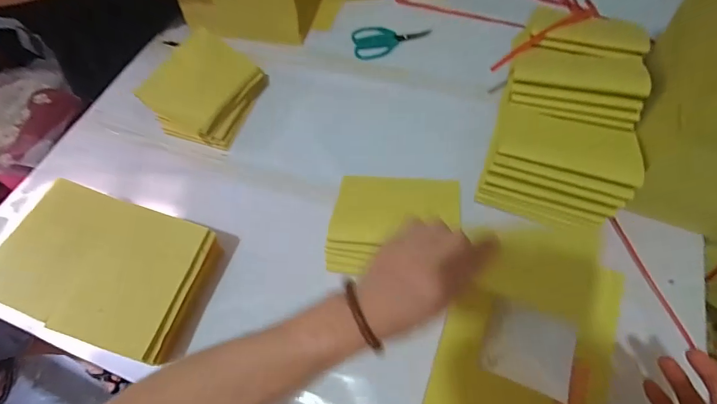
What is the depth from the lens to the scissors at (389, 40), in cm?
70.5
